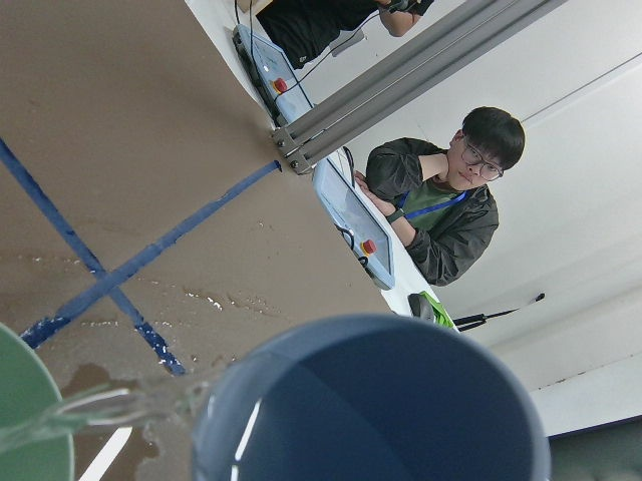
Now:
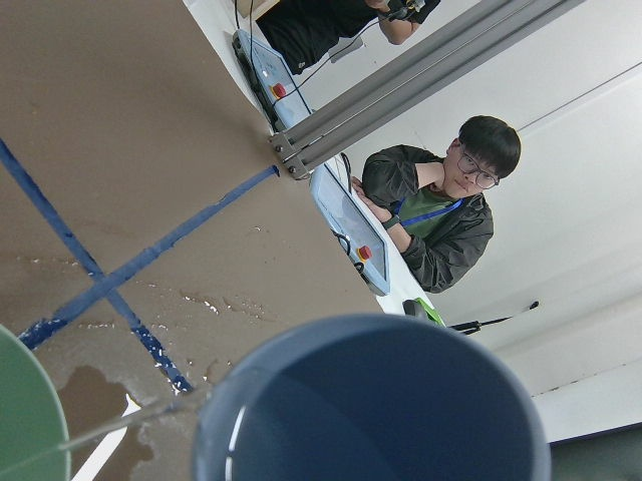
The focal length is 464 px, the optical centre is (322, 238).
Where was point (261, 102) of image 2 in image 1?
[262, 97]
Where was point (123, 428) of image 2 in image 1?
[129, 426]
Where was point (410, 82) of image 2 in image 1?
[412, 74]
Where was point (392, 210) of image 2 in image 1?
[396, 204]
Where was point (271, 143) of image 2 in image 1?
[273, 138]
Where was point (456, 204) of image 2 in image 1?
[461, 197]
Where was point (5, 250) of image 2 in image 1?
[6, 249]
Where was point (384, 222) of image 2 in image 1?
[388, 216]
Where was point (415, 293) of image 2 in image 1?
[420, 286]
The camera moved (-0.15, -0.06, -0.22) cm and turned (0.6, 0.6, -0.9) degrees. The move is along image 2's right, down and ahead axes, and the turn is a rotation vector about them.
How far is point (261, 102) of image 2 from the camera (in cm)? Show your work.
Match in image 1: (262, 97)
Lens distortion: small
With the camera's turn undone = (262, 97) rotated by (-0.6, -0.6, 0.9) degrees = (259, 101)
Parallax in x = 259 − 261 = -2 px, too small to triangulate
Depth ≈ 98.4 cm
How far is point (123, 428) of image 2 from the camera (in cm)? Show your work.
Match in image 1: (129, 426)
Lens distortion: small
With the camera's turn undone = (129, 426) rotated by (-0.6, -0.6, 0.9) degrees = (119, 429)
Parallax in x = 119 − 123 = -4 px, too small to triangulate
Depth ≈ 25.0 cm
